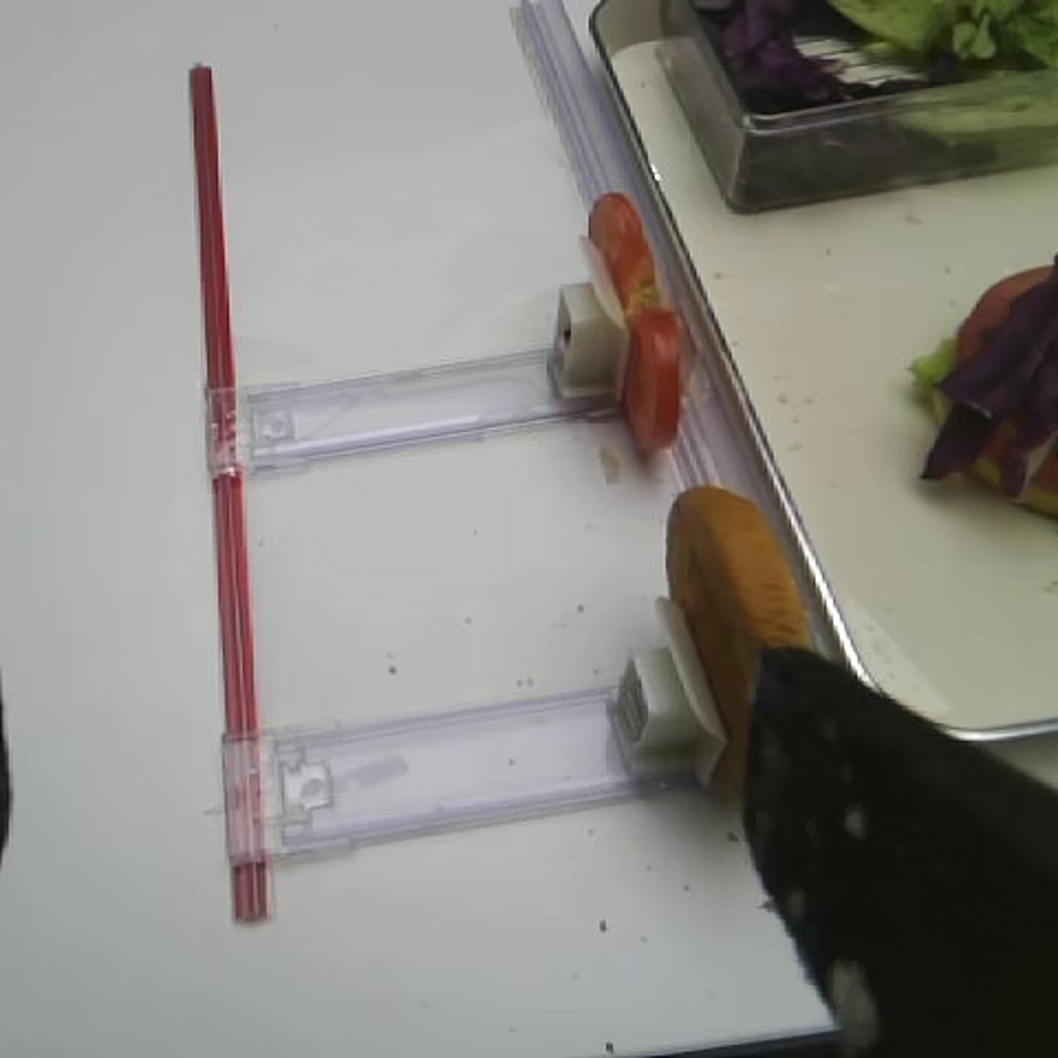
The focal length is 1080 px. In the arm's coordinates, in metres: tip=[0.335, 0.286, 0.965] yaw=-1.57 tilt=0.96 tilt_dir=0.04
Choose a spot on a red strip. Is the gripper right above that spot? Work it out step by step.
Red strip: pixel (228, 490)
Spot straight below the gripper: (410, 1002)
Error right in the image ≈ -0.062 m
Error up in the image ≈ 0.170 m
Image right, in the arm's axes = (cos(yaw), sin(yaw)) = (cos(-1.57), sin(-1.57)) = (0.001, -1.000)
Image up, in the arm's axes = (-sin(yaw), cos(yaw)) = (1.000, 0.001)
Move = error right × image right + error up × image up = -0.062 × (0.001, -1.000) + 0.170 × (1.000, 0.001) = (0.170, 0.062) m
New position = tip + move = (0.335, 0.286) + (0.170, 0.062) = (0.505, 0.348) m
Distance to move = √(0.170² + 0.062²) = 0.181 m
Lined up (within 0.02 m)? 0.181 ≥ 0.02, so no
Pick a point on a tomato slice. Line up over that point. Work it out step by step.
Tomato slice: pixel (660, 336)
Spot straight below the gripper: (410, 1002)
Error right in the image ≈ 0.086 m
Error up in the image ≈ 0.183 m
Image right, in the arm's axes = (cos(yaw), sin(yaw)) = (cos(-1.57), sin(-1.57)) = (0.001, -1.000)
Image up, in the arm's axes = (-sin(yaw), cos(yaw)) = (1.000, 0.001)
Move = error right × image right + error up × image up = 0.086 × (0.001, -1.000) + 0.183 × (1.000, 0.001) = (0.183, -0.086) m
New position = tip + move = (0.335, 0.286) + (0.183, -0.086) = (0.518, 0.200) m
Distance to move = √(0.183² + (-0.086)²) = 0.202 m
Lined up already (within 0.02 m)? 0.202 ≥ 0.02, so no
